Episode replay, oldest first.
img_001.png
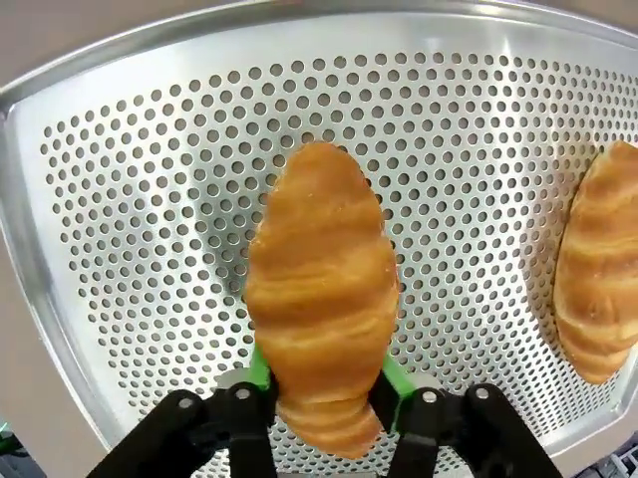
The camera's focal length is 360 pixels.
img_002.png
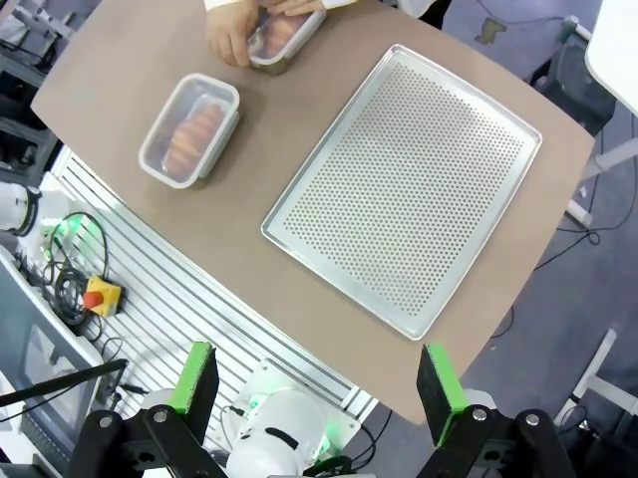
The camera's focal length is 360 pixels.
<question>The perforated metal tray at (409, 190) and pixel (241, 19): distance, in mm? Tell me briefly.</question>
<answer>approx 384 mm</answer>
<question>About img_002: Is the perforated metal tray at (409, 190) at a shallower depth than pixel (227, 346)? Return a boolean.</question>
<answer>True</answer>
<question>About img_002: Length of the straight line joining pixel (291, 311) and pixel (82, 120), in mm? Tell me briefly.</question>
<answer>Estimated: 641 mm.</answer>
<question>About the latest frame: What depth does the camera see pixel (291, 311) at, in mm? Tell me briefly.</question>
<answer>It's roughly 569 mm from the lens.</answer>
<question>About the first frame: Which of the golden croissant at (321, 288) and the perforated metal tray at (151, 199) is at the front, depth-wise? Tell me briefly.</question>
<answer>the golden croissant</answer>
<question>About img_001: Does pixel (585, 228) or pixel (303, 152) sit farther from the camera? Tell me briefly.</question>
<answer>Pixel (585, 228) is the farther one.</answer>
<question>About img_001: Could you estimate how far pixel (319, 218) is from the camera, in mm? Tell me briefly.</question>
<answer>Maybe 107 mm.</answer>
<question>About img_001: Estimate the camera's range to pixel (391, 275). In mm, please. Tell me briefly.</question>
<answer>Roughly 116 mm.</answer>
